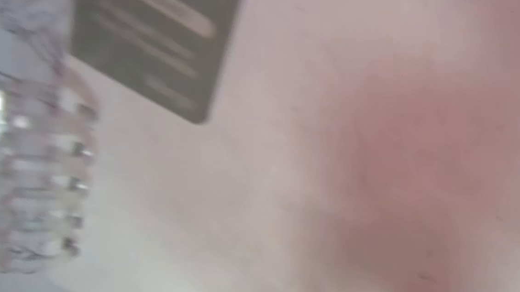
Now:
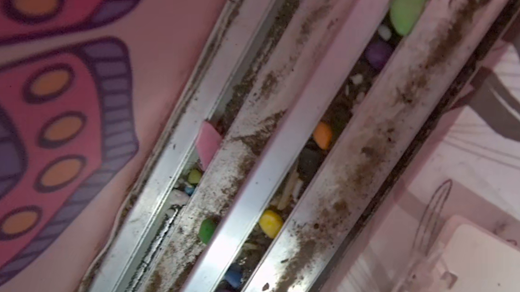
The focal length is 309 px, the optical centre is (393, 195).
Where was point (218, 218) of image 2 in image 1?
out of view
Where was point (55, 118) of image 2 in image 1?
out of view
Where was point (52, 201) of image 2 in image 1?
out of view
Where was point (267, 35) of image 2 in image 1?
out of view
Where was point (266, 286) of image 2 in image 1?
out of view
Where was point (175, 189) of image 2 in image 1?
out of view
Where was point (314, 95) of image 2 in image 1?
out of view
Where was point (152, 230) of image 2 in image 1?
out of view
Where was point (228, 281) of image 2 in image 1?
out of view
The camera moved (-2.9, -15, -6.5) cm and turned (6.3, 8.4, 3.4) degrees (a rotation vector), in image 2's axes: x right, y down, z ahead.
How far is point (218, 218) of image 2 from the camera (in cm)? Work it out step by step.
Match in image 1: out of view, so can't triangulate
Depth ≈ 14.0 cm
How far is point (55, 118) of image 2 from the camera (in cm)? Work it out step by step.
Match in image 1: out of view, so can't triangulate
Depth ≈ 7.8 cm
